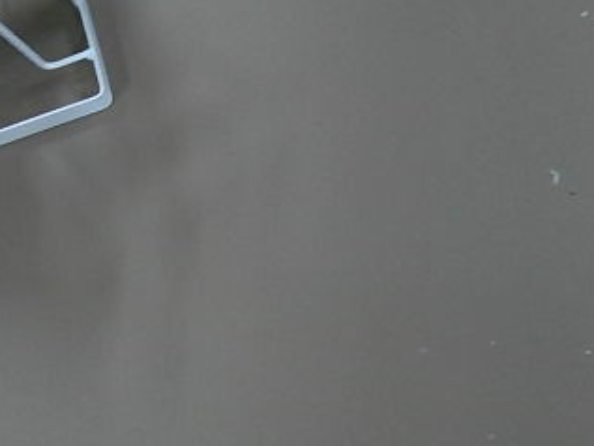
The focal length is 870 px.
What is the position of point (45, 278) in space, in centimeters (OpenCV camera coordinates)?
(-12.8, 2.8, 44.0)

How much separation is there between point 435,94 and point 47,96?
203mm

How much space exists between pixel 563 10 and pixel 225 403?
258mm

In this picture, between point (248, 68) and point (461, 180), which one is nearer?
point (461, 180)

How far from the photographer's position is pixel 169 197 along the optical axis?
0.44 meters

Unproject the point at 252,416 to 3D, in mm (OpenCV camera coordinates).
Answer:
(-21, 92, 412)

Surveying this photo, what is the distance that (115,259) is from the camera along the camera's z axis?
0.44 meters

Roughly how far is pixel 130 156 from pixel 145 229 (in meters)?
0.04

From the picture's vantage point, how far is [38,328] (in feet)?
1.43

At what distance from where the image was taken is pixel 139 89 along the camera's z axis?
0.46m

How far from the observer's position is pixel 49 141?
1.507 ft

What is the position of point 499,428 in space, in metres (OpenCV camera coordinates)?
(0.092, 0.094, 0.398)

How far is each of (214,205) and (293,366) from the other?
9.1cm

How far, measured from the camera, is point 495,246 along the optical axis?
1.373 feet

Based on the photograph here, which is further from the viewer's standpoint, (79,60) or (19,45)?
(79,60)

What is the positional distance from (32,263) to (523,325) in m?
0.24

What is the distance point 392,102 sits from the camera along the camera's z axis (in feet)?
1.45

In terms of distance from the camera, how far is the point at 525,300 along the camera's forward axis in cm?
41.1

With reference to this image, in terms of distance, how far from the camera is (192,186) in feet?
1.46

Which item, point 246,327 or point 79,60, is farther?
point 79,60
